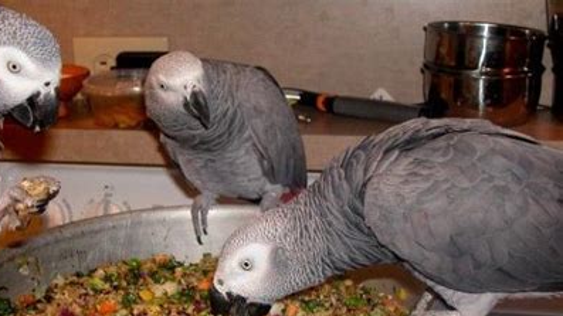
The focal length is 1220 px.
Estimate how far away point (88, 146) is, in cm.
182.2
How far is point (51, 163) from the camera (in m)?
1.86
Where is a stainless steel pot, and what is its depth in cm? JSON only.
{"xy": [482, 70], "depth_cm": 174.0}
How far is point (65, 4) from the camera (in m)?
2.00
